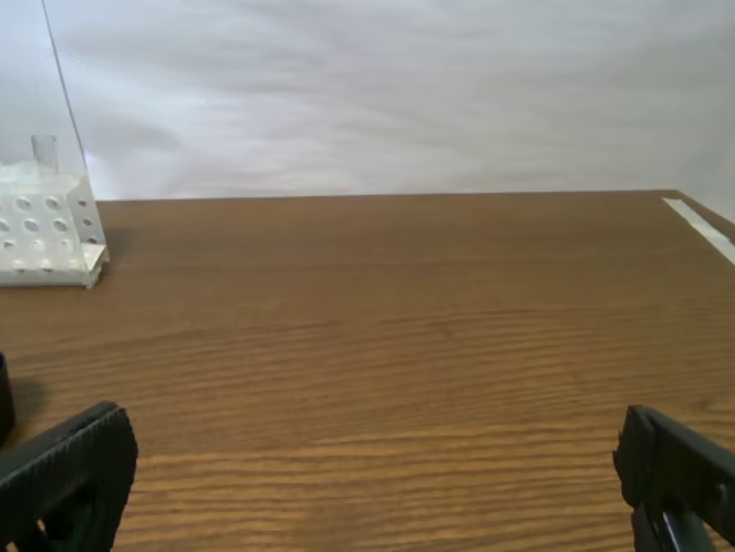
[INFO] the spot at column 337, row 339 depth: 39.8 centimeters
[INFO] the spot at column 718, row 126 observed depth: 66.8 centimeters
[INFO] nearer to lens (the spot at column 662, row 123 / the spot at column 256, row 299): The spot at column 256, row 299
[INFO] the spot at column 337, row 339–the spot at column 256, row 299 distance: 9.0 centimeters
